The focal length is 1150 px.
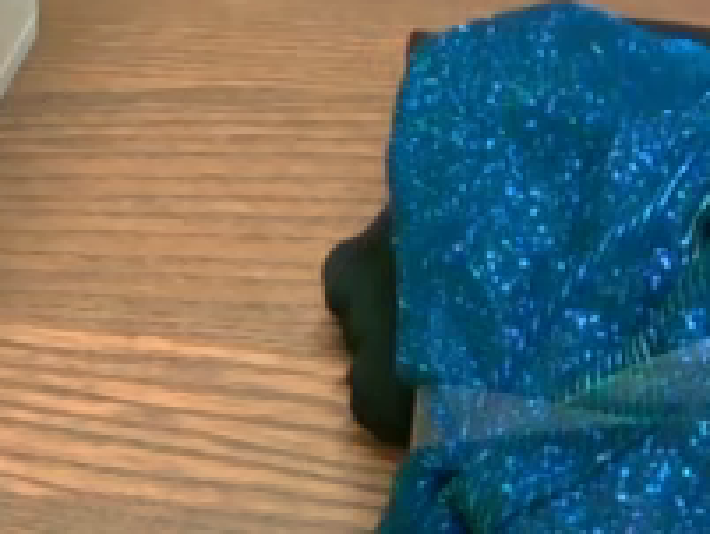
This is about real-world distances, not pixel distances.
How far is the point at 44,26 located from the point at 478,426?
268 mm

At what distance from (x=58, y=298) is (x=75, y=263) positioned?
0.051ft

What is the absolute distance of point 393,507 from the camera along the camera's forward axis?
224 mm

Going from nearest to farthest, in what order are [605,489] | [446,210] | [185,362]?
[605,489]
[446,210]
[185,362]

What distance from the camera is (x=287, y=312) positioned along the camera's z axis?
1.046ft

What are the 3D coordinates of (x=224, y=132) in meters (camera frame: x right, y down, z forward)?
(-0.043, -0.043, 0.375)

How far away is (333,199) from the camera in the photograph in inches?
13.98

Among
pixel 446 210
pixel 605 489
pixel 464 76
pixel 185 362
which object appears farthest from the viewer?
pixel 185 362

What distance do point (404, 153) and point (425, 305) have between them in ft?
0.14

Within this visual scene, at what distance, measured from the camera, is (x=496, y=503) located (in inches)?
7.96

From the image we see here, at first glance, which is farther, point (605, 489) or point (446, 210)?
point (446, 210)

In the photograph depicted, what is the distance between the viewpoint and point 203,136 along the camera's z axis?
1.221 ft

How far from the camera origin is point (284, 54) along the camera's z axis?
41.0 cm

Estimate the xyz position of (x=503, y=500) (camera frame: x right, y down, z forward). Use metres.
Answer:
(0.024, 0.039, 0.202)

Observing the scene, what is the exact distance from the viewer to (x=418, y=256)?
0.804 ft

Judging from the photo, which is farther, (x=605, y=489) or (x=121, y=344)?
(x=121, y=344)

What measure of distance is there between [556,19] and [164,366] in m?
0.12

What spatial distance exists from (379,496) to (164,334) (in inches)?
2.87

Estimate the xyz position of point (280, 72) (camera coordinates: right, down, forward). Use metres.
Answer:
(-0.026, -0.066, 0.402)

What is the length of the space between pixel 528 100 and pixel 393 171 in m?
0.03

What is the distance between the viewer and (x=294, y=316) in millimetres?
318

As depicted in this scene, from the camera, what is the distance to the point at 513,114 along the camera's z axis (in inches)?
10.11
